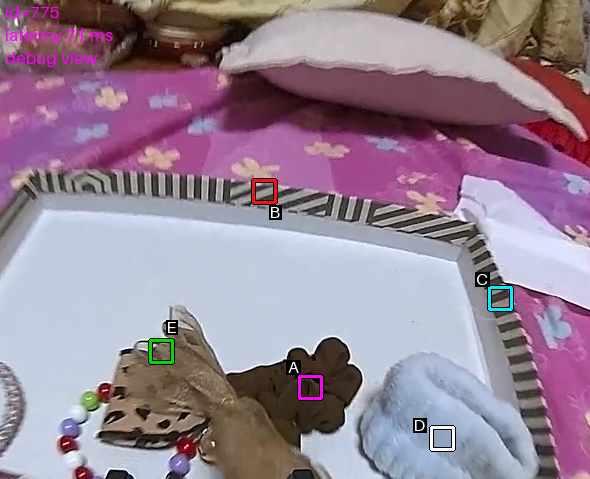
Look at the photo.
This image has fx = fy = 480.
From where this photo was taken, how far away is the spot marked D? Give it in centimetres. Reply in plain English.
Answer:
19.3 cm or so.
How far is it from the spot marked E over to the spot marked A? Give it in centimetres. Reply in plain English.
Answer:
Estimated: 7.3 cm.
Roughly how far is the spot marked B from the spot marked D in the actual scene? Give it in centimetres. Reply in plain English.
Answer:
That's roughly 20.2 cm.
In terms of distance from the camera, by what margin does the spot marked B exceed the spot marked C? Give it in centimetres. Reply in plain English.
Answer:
Roughly 4.4 cm.
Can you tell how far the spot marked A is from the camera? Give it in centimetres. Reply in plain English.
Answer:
Approximately 21.6 cm.
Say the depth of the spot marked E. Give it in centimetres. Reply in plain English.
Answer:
21.3 cm, roughly.
